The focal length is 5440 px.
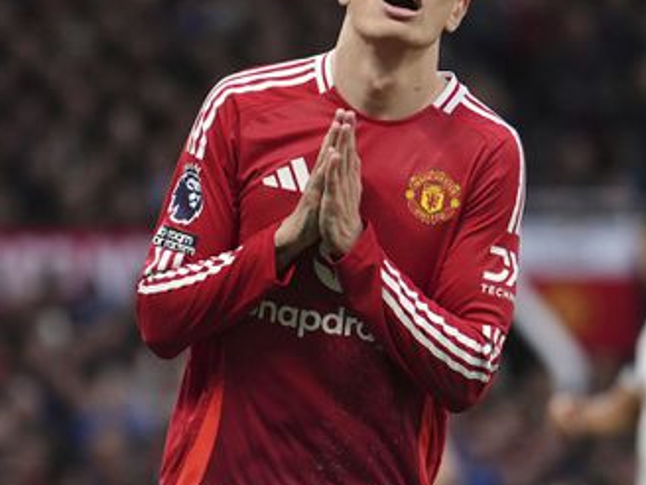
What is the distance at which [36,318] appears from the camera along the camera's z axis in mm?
35425

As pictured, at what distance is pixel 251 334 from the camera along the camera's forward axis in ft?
40.7

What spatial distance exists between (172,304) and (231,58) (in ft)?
95.5

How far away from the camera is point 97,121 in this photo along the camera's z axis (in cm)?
3863

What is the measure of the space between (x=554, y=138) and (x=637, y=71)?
1.23 meters

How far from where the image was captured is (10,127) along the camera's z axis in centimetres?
3783

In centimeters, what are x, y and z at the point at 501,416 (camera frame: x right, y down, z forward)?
(120, 117, 3658)

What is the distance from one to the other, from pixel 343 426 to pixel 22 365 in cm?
2254

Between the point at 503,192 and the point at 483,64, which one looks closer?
the point at 503,192

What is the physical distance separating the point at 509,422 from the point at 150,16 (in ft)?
20.4

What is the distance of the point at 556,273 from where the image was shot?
40.5 meters

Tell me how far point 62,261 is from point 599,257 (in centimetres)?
561

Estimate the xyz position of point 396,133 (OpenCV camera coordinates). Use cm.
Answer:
(17, -25, 1246)

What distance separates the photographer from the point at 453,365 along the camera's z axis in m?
12.0

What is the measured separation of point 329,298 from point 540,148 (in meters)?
30.8

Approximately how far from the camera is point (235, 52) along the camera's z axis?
41.3 meters

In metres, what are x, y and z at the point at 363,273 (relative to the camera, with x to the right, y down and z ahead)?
(0.09, 0.07, 11.74)

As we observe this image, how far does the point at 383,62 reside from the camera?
40.8 ft

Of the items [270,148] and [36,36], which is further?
[36,36]

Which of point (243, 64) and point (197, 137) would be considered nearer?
point (197, 137)

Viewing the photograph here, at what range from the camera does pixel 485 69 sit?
4489 centimetres
